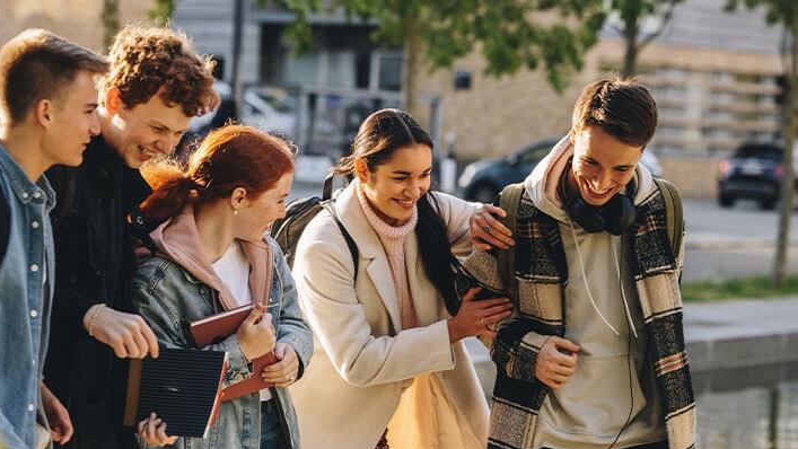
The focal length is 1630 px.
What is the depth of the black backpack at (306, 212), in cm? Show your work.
Edges: (331, 173), (353, 280)
Physical span: about 31.6 cm
Apparent span = sqrt((353 - 331)^2 + (280 - 173)^2) = 109 px
Depth = focal length * physical span / apparent span = 1630 * 31.6 / 109 = 472.6 cm
